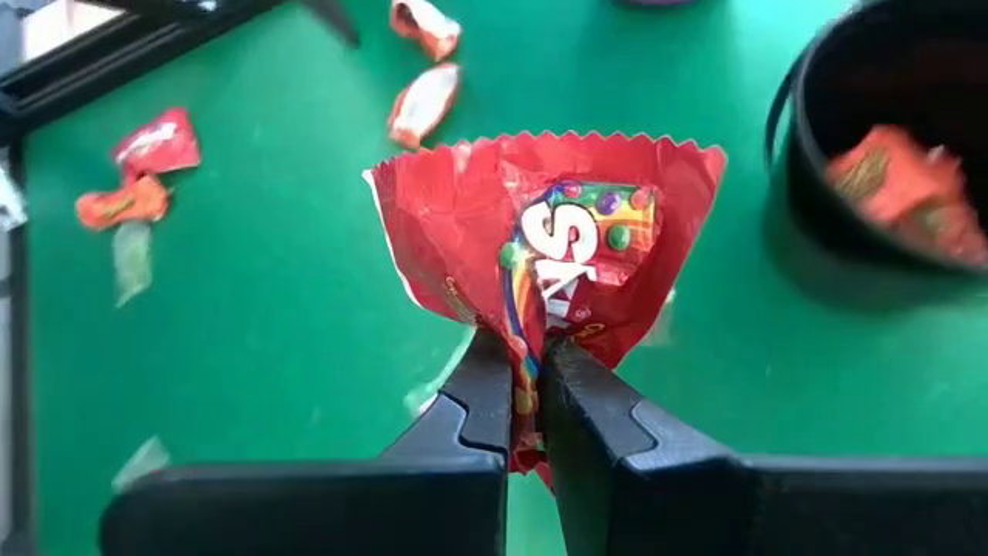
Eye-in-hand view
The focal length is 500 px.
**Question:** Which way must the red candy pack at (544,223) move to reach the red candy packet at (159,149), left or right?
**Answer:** left

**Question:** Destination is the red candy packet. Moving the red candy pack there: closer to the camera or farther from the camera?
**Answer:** farther

